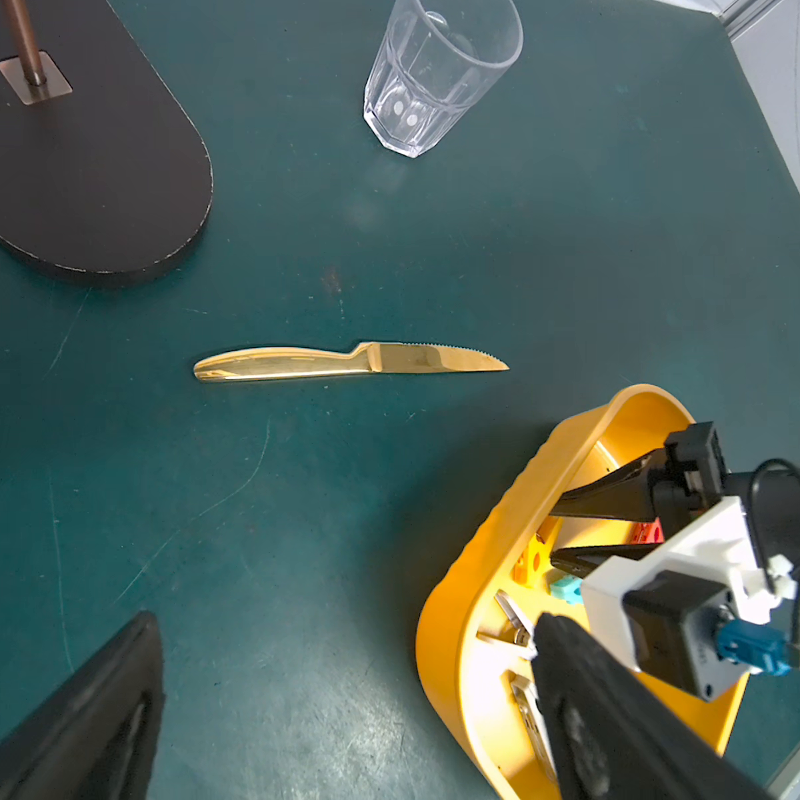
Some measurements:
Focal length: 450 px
forward gap from the fingertips along the gripper's pointing direction to the knife	196 millimeters
side shift to align with the knife	6 millimeters to the left
